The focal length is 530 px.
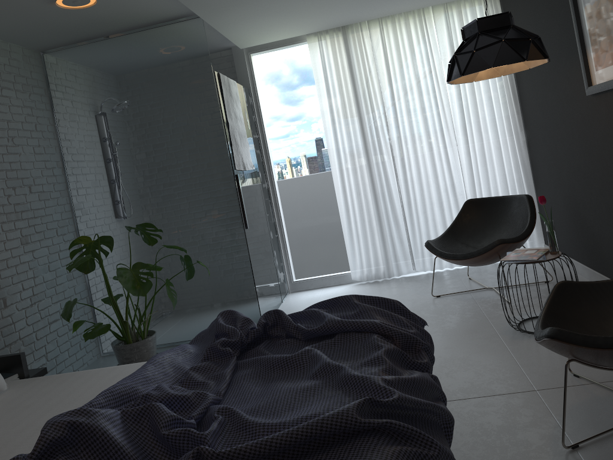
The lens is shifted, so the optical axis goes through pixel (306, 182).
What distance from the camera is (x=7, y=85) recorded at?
12.6 feet

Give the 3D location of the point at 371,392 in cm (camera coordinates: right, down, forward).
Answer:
(18, 59, 150)

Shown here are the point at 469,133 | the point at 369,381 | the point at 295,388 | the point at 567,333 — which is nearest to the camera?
the point at 369,381

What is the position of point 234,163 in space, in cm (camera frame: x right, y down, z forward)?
(-57, -15, 424)

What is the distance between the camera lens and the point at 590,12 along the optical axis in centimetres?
311

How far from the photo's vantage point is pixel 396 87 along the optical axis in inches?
199

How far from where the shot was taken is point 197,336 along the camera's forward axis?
94.0 inches

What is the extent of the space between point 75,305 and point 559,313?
137 inches

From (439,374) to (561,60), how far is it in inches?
92.5

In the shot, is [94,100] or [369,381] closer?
[369,381]

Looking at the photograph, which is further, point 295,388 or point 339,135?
point 339,135

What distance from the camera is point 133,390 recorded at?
5.63 ft

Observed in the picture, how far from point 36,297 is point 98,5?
2.08 metres

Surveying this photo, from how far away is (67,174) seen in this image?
4.35m

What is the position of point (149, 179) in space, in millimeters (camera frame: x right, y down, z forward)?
(-1261, -27, 4258)

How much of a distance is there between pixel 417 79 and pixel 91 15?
287 cm

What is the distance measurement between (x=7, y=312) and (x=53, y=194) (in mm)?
1033

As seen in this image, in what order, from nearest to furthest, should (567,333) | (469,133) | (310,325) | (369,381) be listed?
(369,381) → (567,333) → (310,325) → (469,133)

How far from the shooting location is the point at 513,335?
10.4ft

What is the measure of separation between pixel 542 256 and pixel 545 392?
94cm

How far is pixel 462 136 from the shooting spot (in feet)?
16.5

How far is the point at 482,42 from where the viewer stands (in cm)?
301
